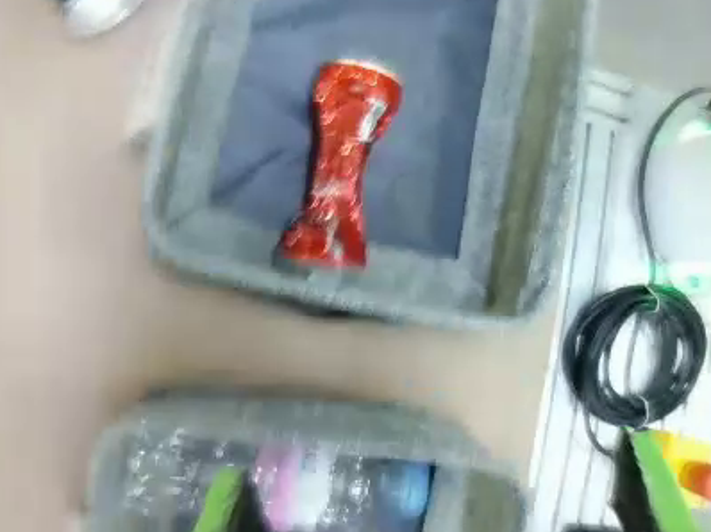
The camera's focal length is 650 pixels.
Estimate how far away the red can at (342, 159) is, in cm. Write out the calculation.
Physical size ≈ 11.7 cm
Endpoints: (320, 266), (364, 62)
Apparent size = √((364 − 320)² + (266 − 62)²) = 209 px
Distance from the camera = focal length × physical size ÷ apparent size = 650 × 11.7 ÷ 209 = 36.4 cm
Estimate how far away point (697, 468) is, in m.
0.582
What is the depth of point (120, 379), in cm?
35.6
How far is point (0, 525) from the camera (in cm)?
32.9
